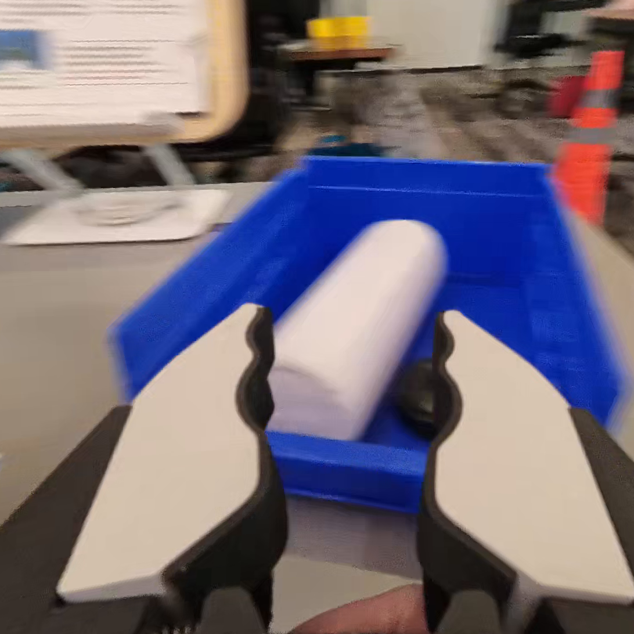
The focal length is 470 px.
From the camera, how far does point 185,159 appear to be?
1.86 meters

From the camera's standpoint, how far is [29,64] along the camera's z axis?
1.592 ft

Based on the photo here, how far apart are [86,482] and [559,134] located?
4.06 meters

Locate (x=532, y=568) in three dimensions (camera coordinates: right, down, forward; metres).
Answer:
(0.029, 0.034, 0.058)

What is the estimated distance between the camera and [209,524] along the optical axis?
0.221 ft

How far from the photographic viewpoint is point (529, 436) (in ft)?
0.26

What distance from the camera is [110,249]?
0.55 m

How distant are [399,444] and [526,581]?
219mm

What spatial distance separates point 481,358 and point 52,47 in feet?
1.77

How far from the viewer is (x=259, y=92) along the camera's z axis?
69.36 inches

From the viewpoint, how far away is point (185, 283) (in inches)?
10.58

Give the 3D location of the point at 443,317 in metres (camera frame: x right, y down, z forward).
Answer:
(0.033, 0.001, 0.118)

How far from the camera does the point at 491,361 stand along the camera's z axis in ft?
0.33

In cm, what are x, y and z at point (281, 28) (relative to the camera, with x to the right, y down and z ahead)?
(-10.5, -99.1, 173.2)

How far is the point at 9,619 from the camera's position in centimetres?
5.8

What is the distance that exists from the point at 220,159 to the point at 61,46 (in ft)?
4.73
